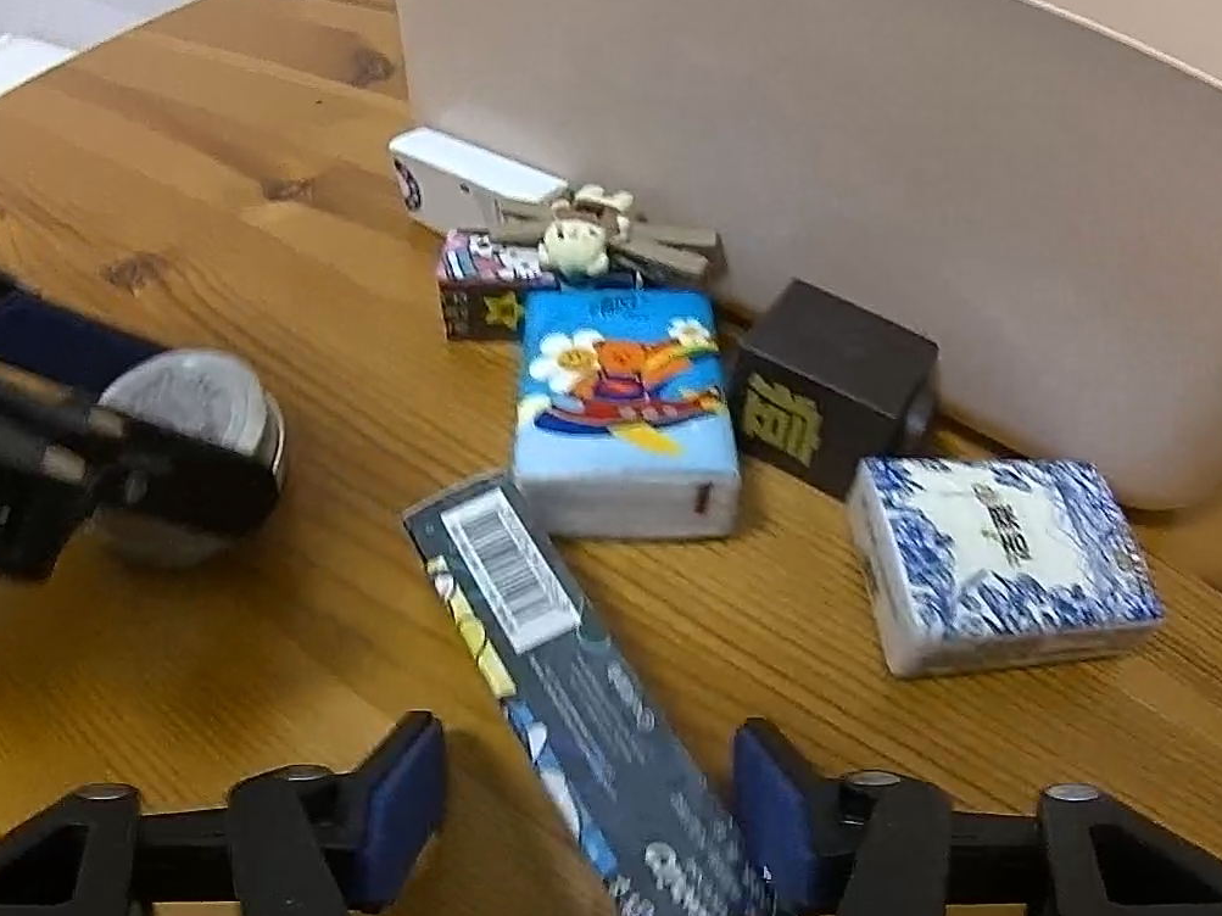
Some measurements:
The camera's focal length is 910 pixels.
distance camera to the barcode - 16.3 centimetres
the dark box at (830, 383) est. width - 4.6 centimetres
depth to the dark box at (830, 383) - 19.3 centimetres
